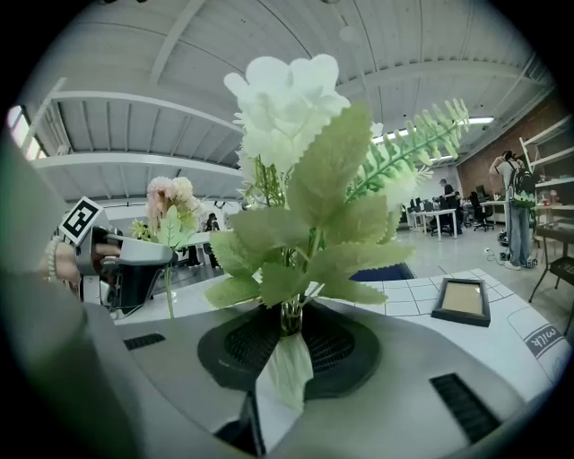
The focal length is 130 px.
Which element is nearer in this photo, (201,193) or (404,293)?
(404,293)

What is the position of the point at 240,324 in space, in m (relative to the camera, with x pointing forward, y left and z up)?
(0.060, 0.025, -0.049)

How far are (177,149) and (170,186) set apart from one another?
1.257 metres

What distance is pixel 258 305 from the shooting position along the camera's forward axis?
8.3 cm

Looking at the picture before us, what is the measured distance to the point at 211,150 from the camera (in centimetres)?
109.5

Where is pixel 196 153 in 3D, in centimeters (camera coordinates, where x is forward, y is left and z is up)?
(107.5, 90.8, 74.9)

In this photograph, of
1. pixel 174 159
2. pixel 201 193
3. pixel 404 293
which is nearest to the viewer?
pixel 404 293

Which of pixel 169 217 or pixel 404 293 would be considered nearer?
pixel 169 217

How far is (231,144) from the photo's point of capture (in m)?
1.112

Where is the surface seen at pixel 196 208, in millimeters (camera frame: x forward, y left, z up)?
(229, 177, 41)

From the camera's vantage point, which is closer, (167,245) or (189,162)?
(167,245)

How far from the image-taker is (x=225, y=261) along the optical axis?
9.3 centimetres

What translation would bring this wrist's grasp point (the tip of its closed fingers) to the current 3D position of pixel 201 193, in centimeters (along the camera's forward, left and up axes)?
(98.7, 80.1, 39.1)

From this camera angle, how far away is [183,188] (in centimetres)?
20.4

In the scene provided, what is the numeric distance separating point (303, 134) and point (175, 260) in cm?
23.7

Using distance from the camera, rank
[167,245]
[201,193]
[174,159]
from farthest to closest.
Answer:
[201,193]
[174,159]
[167,245]

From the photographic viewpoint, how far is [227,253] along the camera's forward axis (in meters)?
0.093

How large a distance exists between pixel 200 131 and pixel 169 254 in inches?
46.60

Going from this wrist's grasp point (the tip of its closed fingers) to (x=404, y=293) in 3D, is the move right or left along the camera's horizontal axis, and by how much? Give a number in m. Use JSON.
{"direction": "right", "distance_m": 0.283}

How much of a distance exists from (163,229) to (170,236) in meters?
0.017

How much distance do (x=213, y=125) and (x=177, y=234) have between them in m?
1.094

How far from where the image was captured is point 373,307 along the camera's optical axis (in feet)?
0.836

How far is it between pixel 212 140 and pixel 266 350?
141.6 cm

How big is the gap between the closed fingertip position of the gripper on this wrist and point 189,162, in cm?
87.9

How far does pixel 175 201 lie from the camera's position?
0.655 feet

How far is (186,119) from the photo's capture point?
65.7cm
